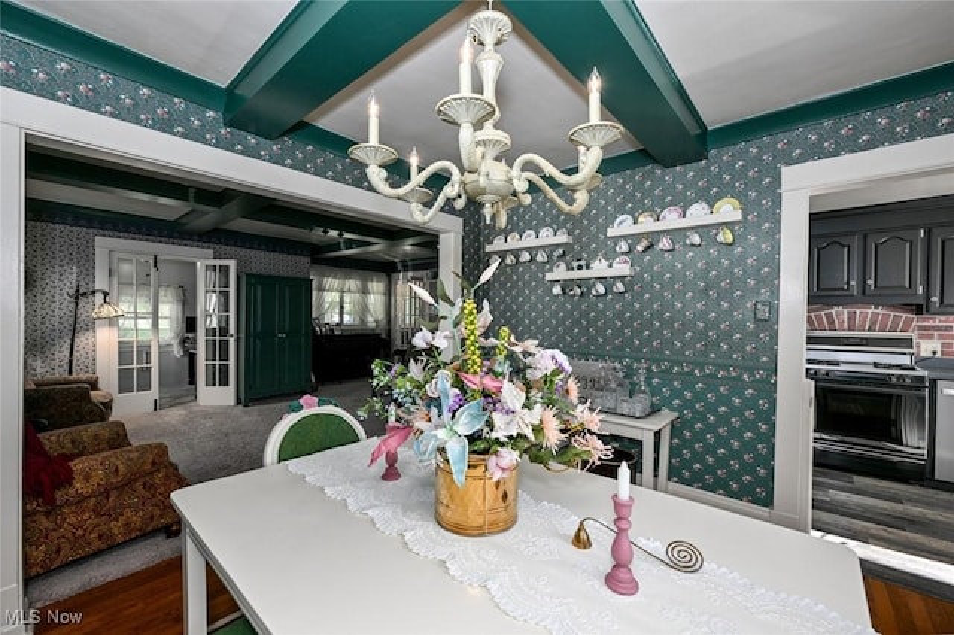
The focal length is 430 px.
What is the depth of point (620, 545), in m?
0.862
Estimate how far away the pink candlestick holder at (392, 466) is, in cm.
142.6
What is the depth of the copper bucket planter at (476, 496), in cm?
105.5
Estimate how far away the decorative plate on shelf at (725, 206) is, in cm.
256.3
